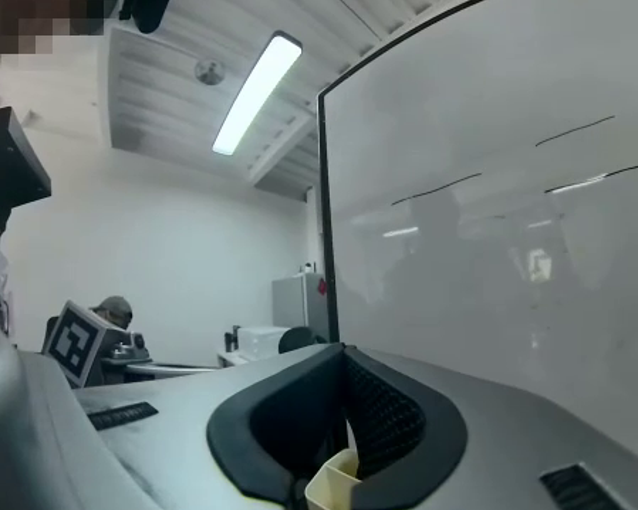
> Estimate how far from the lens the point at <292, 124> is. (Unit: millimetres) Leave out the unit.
2020
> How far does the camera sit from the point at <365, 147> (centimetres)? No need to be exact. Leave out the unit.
35
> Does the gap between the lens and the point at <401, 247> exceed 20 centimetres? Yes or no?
Yes
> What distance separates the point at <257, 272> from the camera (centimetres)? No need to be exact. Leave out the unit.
269
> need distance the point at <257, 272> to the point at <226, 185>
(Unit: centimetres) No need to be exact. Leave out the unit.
119
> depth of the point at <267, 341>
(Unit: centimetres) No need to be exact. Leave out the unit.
168
